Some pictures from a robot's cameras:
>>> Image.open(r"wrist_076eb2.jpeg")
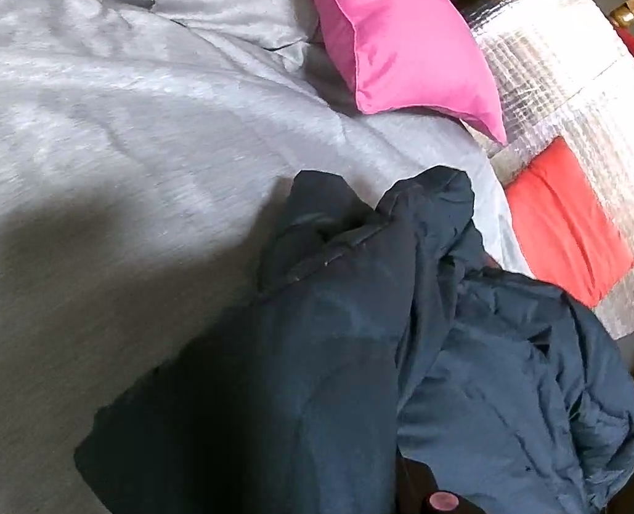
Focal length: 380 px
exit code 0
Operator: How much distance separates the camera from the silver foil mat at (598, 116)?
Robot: 0.729 metres.
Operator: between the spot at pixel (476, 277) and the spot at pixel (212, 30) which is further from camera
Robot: The spot at pixel (212, 30).
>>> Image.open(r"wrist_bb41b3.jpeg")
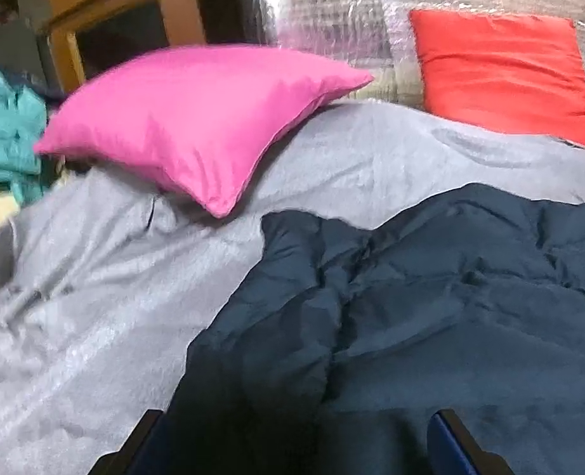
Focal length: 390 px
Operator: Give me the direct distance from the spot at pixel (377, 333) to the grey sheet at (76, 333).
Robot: 0.291 metres.
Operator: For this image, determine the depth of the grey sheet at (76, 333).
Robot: 0.325 metres.
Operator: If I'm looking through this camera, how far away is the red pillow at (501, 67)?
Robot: 0.683 metres.
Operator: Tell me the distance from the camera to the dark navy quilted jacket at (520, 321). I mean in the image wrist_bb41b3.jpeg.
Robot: 0.161 metres.
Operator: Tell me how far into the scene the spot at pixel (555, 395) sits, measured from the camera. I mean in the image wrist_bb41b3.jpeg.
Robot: 0.120 metres.
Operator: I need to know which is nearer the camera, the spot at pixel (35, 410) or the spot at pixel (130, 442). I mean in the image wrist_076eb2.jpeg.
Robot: The spot at pixel (130, 442).
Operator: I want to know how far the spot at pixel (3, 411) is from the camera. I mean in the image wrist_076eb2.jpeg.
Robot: 0.091 metres.
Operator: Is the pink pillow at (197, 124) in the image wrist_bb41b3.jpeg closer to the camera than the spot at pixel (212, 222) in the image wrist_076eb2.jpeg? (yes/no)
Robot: No.
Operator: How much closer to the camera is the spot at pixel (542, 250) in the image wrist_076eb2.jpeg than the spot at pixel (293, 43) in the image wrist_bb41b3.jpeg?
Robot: 0.176 metres.
